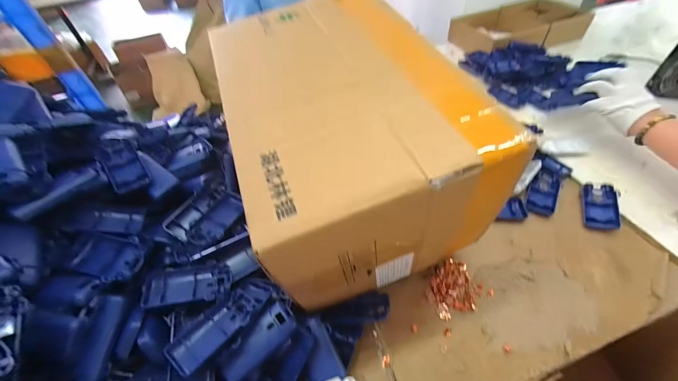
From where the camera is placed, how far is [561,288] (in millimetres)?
414

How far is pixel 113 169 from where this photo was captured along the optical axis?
418 mm

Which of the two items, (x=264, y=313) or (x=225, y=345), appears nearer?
(x=225, y=345)

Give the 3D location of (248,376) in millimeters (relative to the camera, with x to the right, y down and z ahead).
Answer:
(-103, 212, 326)

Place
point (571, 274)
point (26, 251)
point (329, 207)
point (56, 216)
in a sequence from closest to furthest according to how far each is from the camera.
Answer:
point (329, 207) → point (26, 251) → point (56, 216) → point (571, 274)

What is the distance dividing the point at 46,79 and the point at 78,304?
51.9 centimetres

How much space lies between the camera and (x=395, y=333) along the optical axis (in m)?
0.39

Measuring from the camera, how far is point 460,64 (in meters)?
0.80

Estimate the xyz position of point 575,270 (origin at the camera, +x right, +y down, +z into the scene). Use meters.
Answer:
(0.352, 0.120, 0.428)

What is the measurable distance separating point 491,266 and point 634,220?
0.25 meters

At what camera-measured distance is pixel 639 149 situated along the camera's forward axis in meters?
0.54

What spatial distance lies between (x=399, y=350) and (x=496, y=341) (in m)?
0.13

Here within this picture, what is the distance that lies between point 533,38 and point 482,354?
0.91 metres

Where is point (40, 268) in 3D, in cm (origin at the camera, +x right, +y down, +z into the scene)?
(-31.1, 8.2, 29.9)

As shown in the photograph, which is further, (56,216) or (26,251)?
(56,216)

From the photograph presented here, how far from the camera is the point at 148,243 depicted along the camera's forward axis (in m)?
0.39

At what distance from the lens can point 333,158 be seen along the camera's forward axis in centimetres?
27.5

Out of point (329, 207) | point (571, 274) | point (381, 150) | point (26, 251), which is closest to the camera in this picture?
point (329, 207)

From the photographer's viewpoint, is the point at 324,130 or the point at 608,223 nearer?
the point at 324,130

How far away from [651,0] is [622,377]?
4.023 feet

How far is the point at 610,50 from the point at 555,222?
718 millimetres

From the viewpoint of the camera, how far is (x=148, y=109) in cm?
210.2

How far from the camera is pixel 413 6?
1119 mm
